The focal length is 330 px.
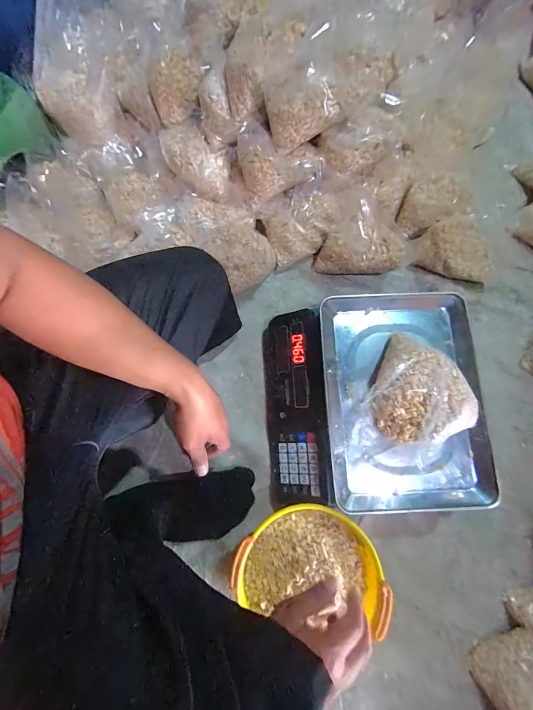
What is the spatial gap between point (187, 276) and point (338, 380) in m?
0.279

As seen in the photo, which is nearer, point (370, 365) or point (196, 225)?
point (370, 365)

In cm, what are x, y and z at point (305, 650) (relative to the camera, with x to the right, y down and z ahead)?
(2.9, 22.0, 24.2)

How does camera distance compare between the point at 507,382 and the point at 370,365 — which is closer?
the point at 370,365

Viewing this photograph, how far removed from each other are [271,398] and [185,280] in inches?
9.87

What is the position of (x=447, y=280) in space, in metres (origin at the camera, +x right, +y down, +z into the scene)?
(0.355, -0.147, 0.637)

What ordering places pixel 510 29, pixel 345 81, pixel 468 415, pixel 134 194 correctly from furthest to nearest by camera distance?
pixel 510 29 > pixel 134 194 > pixel 345 81 > pixel 468 415

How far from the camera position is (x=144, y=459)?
56.8 centimetres

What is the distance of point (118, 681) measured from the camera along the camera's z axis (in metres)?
0.229

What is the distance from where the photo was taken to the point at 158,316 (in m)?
0.447

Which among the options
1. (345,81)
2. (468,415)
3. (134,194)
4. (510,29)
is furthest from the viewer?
(510,29)

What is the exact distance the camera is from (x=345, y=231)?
0.594m

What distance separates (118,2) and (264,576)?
1.022 metres

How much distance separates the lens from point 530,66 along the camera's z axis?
2.365ft

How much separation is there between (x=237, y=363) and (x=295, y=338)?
0.415ft

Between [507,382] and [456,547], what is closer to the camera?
[456,547]

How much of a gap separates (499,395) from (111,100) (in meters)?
0.900

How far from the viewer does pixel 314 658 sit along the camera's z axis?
236 mm

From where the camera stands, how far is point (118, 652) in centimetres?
24.3

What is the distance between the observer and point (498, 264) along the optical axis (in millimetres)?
648

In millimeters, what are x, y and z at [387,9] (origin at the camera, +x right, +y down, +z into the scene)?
(238, -681, 640)

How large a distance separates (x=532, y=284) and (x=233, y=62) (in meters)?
0.689

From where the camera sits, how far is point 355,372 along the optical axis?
0.515 m
